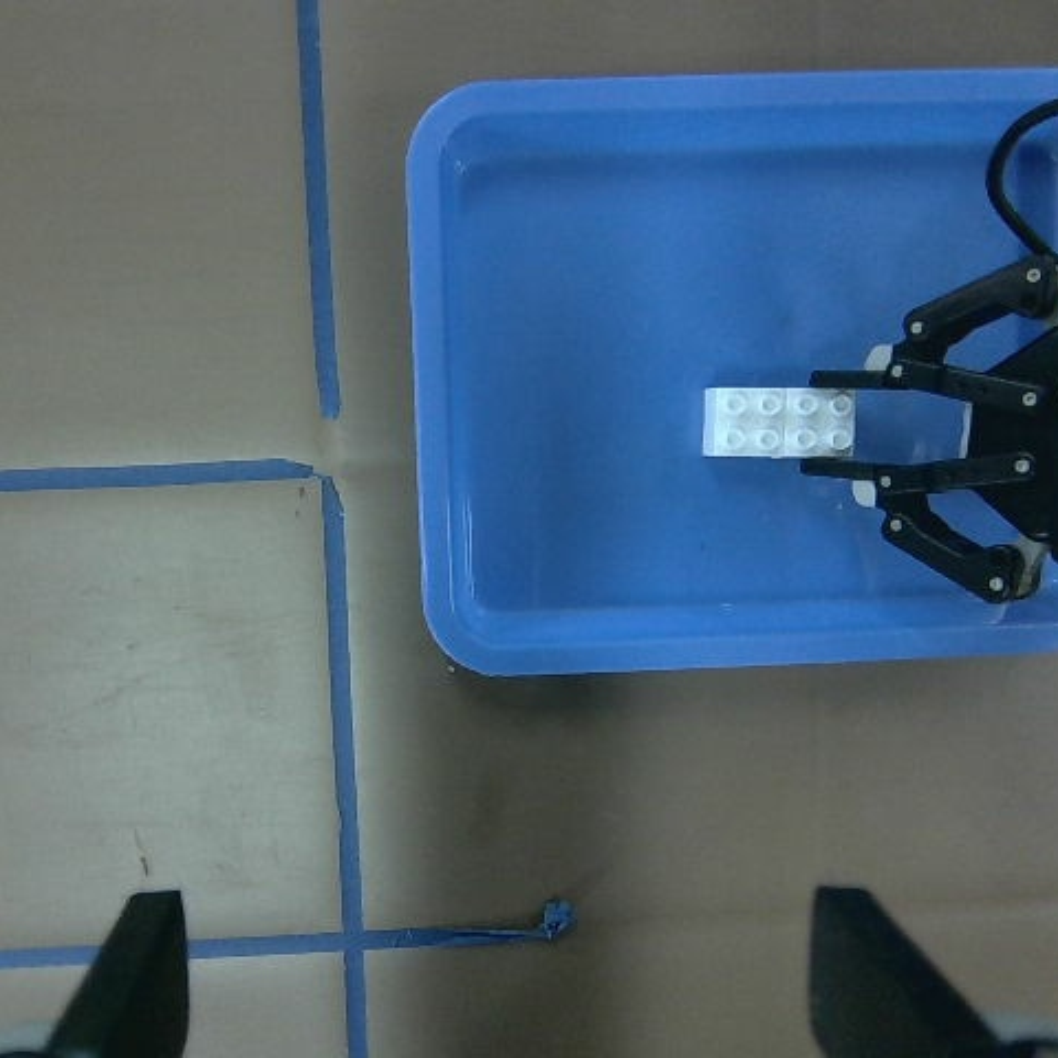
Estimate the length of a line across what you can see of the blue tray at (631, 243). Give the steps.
Physical span ≈ 26.2 cm
Opposite edges: (762, 75), (778, 661)
Apparent span = √((778 - 762)² + (661 - 75)²) = 586 px
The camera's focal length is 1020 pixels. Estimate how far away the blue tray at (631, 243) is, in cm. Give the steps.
Depth = focal length · physical span / apparent span = 1020 · 26.2 / 586 = 45.6 cm
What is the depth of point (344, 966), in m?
0.519
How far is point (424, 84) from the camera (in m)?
0.476
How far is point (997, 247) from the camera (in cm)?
48.8
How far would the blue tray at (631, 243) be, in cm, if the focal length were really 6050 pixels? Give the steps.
Depth = focal length · physical span / apparent span = 6050 · 26.2 / 586 = 270.5 cm
